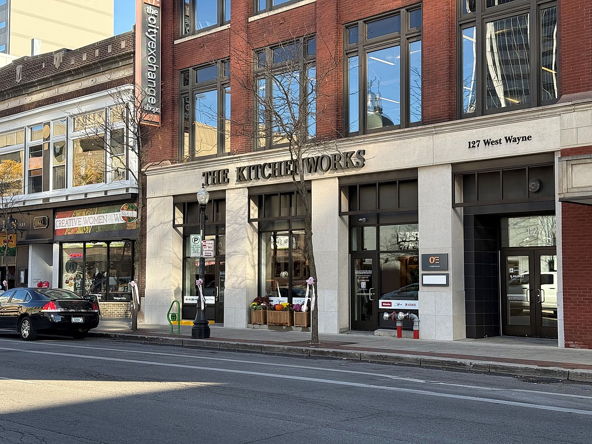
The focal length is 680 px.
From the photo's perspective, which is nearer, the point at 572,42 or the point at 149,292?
the point at 572,42

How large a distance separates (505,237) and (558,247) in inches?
103

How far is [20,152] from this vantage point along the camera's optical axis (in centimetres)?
3183

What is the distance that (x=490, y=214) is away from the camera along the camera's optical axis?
17.5 m

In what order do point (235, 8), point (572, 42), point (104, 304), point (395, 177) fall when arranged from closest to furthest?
point (572, 42) → point (395, 177) → point (235, 8) → point (104, 304)

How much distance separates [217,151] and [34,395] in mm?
14975

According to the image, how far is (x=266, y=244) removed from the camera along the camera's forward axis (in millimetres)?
22562

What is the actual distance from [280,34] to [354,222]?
666cm

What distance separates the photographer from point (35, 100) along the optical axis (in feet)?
101

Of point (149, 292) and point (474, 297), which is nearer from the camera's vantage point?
point (474, 297)

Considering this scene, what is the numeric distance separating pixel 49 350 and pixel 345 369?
7.47 meters

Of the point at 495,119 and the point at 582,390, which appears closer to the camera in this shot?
the point at 582,390

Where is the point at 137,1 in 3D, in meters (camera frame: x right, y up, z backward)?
(-5.77, 8.00, -24.61)

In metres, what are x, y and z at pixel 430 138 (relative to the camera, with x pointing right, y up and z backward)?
(3.55, 2.21, -17.89)

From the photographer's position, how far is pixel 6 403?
29.3 feet

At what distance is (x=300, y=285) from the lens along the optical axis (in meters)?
21.3

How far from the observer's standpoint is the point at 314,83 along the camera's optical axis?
68.3ft

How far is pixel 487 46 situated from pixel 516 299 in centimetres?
666

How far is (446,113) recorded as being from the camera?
58.5 ft

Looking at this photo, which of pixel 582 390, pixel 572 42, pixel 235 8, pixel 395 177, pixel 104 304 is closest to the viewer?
pixel 582 390

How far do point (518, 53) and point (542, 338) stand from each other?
7236 millimetres

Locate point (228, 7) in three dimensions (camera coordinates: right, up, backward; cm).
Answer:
(-239, 759, -2394)

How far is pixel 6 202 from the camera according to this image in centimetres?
3070
